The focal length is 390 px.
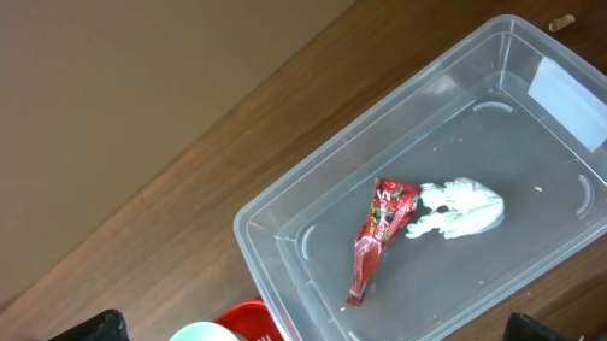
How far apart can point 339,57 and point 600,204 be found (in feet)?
1.084

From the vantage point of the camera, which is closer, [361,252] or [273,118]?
[361,252]

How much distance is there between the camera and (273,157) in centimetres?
50.1

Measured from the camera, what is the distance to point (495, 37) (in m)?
0.342

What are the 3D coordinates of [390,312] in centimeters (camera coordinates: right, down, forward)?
(8.8, 14.3, 38.4)

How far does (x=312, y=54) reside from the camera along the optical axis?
528 millimetres

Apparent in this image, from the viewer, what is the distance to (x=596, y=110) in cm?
30.5

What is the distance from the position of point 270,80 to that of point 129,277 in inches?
12.95

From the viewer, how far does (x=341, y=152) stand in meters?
0.378

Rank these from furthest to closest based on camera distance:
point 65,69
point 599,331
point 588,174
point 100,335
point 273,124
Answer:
1. point 273,124
2. point 65,69
3. point 588,174
4. point 599,331
5. point 100,335

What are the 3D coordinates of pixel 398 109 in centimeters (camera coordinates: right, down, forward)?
(8.9, -5.7, 36.5)

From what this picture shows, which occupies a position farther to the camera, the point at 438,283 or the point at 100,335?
the point at 438,283

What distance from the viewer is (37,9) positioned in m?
0.340

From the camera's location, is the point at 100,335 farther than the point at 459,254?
No

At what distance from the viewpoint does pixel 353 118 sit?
475 mm

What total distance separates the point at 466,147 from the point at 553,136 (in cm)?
8.1

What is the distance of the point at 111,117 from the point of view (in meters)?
0.459

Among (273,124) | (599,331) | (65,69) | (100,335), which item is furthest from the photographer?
(273,124)

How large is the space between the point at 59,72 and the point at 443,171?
1.306 feet

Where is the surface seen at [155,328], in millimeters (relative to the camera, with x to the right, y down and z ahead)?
(-185, 199, 487)

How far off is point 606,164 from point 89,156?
0.550 m

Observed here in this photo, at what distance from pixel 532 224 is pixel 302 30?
13.85 inches

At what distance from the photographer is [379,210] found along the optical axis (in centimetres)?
40.2
